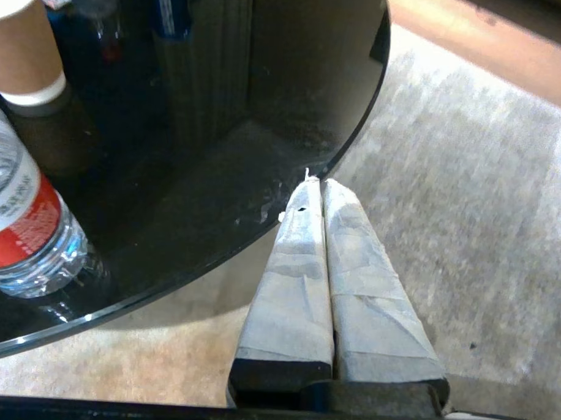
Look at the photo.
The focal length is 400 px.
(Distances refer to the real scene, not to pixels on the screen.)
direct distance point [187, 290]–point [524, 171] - 87.3 centimeters.
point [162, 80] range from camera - 40.3 centimeters.
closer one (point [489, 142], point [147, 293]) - Point [147, 293].
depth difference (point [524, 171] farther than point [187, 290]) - 24.8 centimeters.
